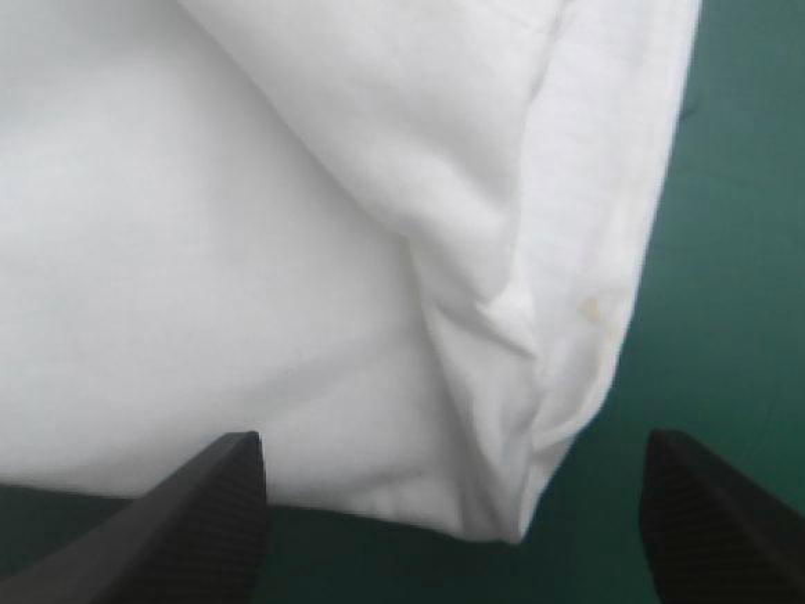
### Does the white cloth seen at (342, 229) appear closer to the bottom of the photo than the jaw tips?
No

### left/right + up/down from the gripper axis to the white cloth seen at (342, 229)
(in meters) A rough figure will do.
Left 0.02 meters, up 0.04 meters

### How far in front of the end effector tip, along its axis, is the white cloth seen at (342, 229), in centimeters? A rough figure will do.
2 centimeters

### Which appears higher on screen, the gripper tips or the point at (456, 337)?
The point at (456, 337)

